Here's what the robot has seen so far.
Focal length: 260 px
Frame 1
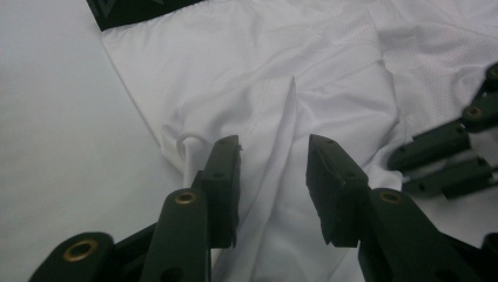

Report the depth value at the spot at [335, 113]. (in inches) 5.8
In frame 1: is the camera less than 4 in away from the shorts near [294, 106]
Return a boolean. False
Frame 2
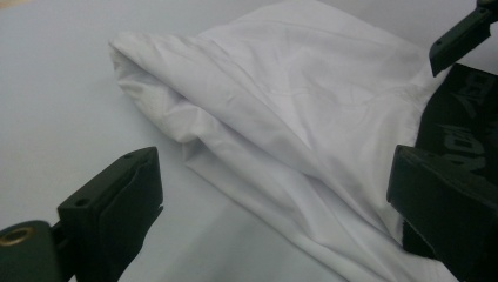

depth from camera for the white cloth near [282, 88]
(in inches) 8.0
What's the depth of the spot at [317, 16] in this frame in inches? 11.0
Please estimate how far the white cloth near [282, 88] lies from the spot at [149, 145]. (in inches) 4.3
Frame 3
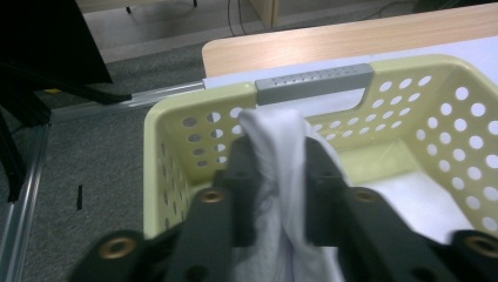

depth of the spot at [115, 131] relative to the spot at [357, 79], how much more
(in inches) 35.0
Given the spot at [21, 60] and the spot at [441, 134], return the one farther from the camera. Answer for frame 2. spot at [21, 60]
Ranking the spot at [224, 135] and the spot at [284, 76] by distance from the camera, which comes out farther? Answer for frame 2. spot at [284, 76]
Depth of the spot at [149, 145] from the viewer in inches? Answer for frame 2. 6.6
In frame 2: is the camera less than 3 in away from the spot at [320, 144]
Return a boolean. False
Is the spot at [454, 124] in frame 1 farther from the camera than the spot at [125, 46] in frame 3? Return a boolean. False
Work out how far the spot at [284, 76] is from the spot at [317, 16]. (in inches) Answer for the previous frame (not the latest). 4.5
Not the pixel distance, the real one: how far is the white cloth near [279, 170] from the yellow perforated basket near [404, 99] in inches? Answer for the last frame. 6.0
